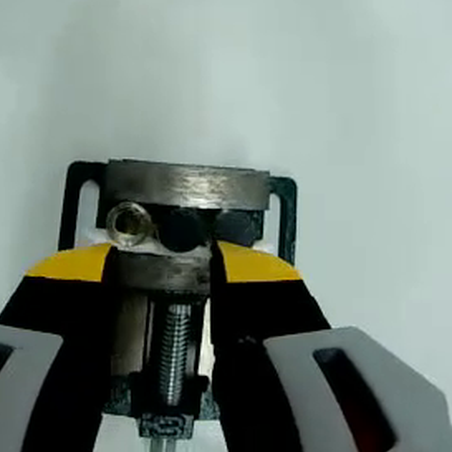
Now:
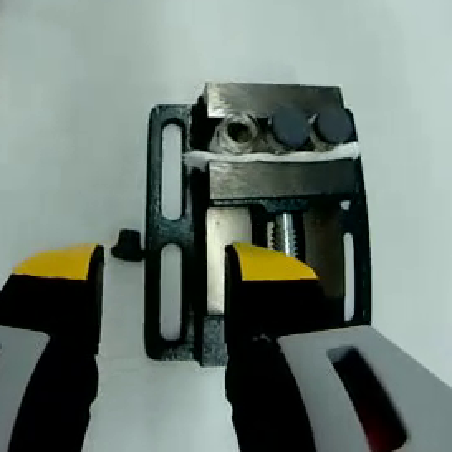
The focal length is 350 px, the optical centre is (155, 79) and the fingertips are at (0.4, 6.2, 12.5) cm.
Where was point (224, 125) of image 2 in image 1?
[115, 214]
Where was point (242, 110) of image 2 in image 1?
[140, 197]
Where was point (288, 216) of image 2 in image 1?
[185, 306]
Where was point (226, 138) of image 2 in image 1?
[114, 229]
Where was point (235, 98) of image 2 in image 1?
[140, 181]
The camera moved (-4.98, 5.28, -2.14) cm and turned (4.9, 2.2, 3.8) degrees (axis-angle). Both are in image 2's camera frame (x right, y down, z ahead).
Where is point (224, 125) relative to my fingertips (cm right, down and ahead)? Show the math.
Match in image 1: (115, 214)
Lens distortion: small
With the camera's turn undone = (115, 214) rotated by (-4.9, -2.2, -3.8) degrees = (110, 253)
Disparity in y = 253 - 125 = 128 px
Pixels from centre = 253 - 79 = 174 px
Depth = (focal length * move down - pixels from centre * move ahead) / disparity = (350 * 5.28 - 174 * (-2.14)) / 128 = (1848 - (-372.36)) / 128 = 2220.36 / 128 = 17.3 cm
Right of the camera = (x - centre x) * depth / focal length = (224 - 155) * 17.3 / 350 = 3.4 cm
Down from the camera = (y - centre y) * depth / focal length = (125 - 79) * 17.3 / 350 = 2.3 cm
From the fingertips = (right, down, depth) - fingertips = (3.4, 2.3, 17.3) - (0.4, 6.2, 12.5) = (3.0, -3.9, 4.8) cm
Is that point where the fingertips would close? no
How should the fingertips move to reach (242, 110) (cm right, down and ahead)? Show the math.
Match in image 1: (140, 197)
Lens distortion: small
With the camera's turn undone = (140, 197) rotated by (-4.9, -2.2, -3.8) degrees = (135, 233)
Disparity in y = 233 - 110 = 123 px
Pixels from centre = 233 - 79 = 154 px
Depth = (focal length * move down - pixels from centre * move ahead) / disparity = (350 * 5.28 - 154 * (-2.14)) / 123 = (1848 - (-329.56)) / 123 = 2177.56 / 123 = 17.7 cm
Right of the camera = (x - centre x) * depth / focal length = (242 - 155) * 17.7 / 350 = 4.4 cm
Down from the camera = (y - centre y) * depth / focal length = (110 - 79) * 17.7 / 350 = 1.6 cm
From the fingertips = (right, down, depth) - fingertips = (4.4, 1.6, 17.7) - (0.4, 6.2, 12.5) = (4.0, -4.6, 5.2) cm
Is that point where the fingertips would close? no
